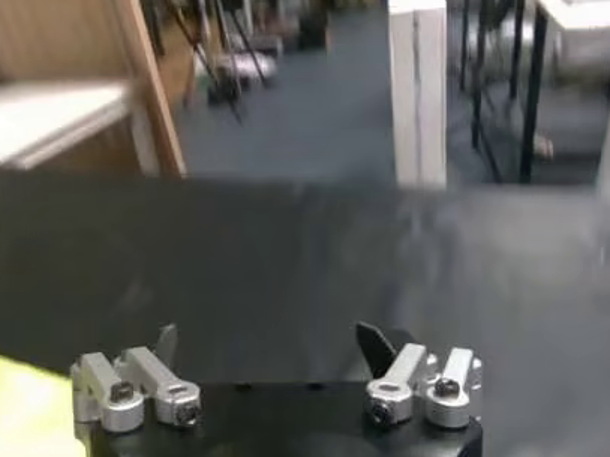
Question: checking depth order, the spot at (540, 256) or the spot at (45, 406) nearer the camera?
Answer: the spot at (45, 406)

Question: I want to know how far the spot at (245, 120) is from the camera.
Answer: 342.0 cm

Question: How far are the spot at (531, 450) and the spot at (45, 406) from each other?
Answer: 29.7 cm

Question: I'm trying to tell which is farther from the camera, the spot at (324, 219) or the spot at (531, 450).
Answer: the spot at (324, 219)

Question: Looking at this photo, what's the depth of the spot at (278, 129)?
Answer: 319.0 cm

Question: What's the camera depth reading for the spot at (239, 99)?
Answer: 382.4 cm

